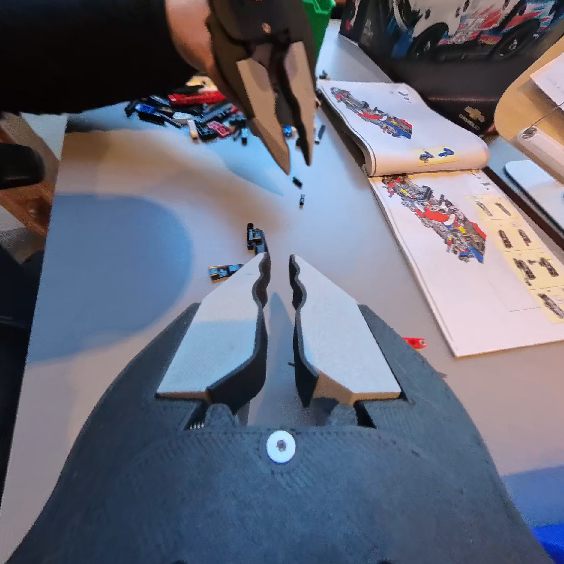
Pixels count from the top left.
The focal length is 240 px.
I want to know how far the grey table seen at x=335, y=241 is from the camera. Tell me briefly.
About 279 millimetres from the camera.
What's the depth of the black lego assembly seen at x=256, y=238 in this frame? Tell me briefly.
Depth: 258 millimetres.
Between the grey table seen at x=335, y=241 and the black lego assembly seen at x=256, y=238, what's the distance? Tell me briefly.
Estimated: 91 millimetres.
